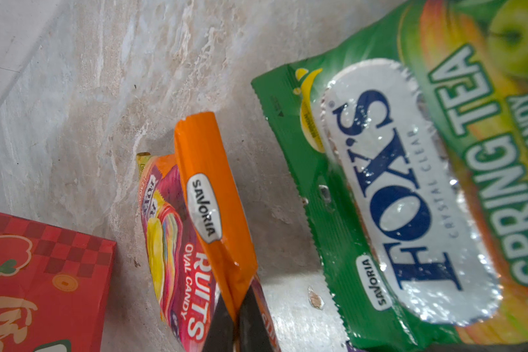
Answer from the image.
Prompt: Suppose we store range-from-camera for the pink packet at (169, 232) and the orange snack packet at (209, 182). Which gets the maximum of the two ranges, the pink packet at (169, 232) or the orange snack packet at (209, 182)?
Response: the pink packet

Prompt: If the pink packet at (169, 232) gets towed away from the middle of the image, which side goes first, right or left?
Response: left

